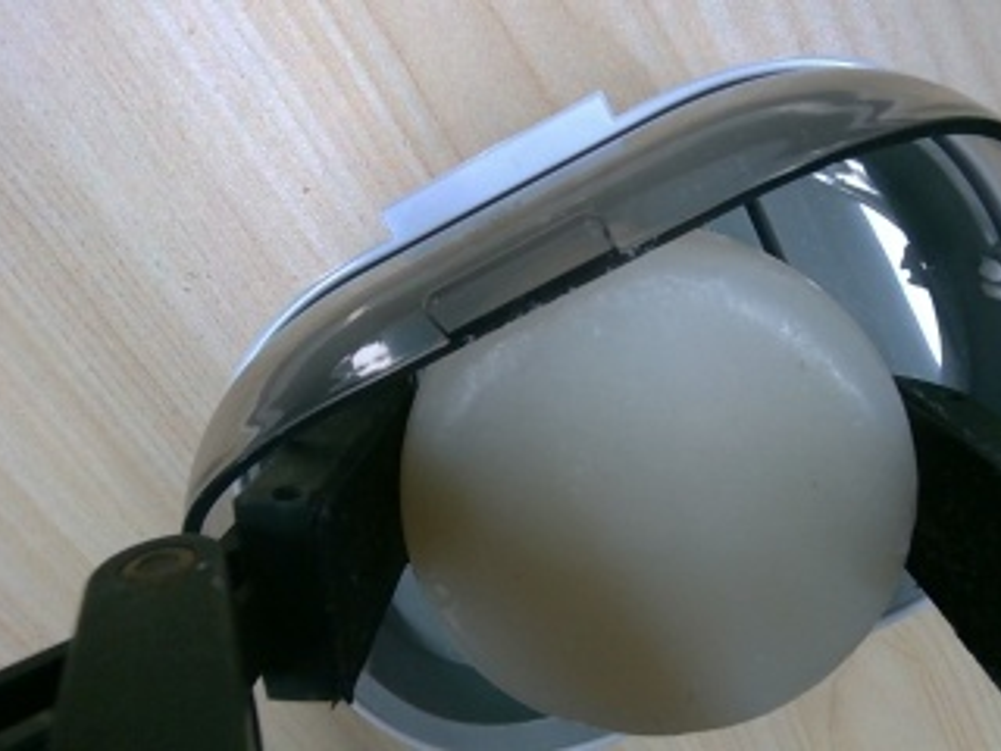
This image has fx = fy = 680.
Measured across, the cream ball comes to six centimetres.
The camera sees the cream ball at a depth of eight centimetres.
